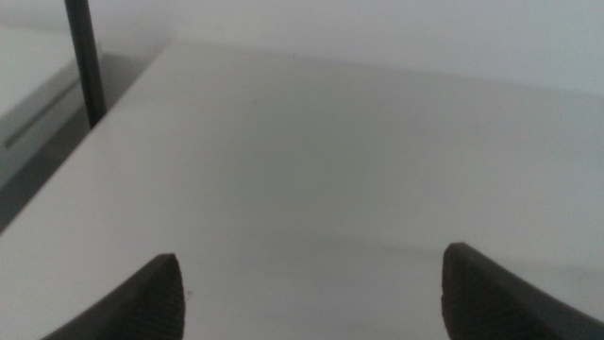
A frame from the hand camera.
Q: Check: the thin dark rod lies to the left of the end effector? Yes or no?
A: yes
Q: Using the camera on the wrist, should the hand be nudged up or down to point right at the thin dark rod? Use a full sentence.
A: For the fingers to point right at the thin dark rod, the wrist-cam view says move up.
